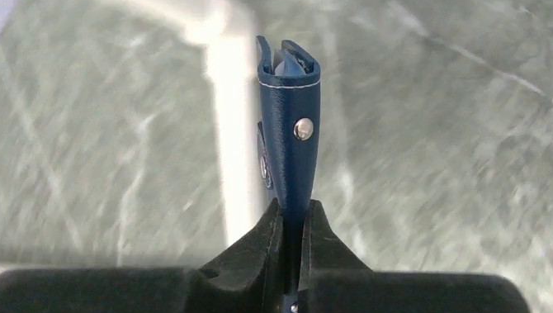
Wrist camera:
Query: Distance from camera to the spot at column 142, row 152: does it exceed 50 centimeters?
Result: no
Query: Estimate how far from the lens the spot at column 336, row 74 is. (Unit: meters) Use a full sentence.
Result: The spot at column 336, row 74 lies at roughly 0.240 meters from the camera.
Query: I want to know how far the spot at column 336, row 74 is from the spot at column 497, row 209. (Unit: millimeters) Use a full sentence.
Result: The distance of the spot at column 336, row 74 from the spot at column 497, row 209 is about 131 millimeters.
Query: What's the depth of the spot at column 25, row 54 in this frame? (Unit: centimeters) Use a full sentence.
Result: From where the picture was taken, the spot at column 25, row 54 is about 37.2 centimeters away.
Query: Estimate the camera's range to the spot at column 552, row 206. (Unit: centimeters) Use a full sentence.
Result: Relative to the camera, the spot at column 552, row 206 sits at a depth of 18.6 centimeters.
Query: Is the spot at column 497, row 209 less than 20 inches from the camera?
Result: yes
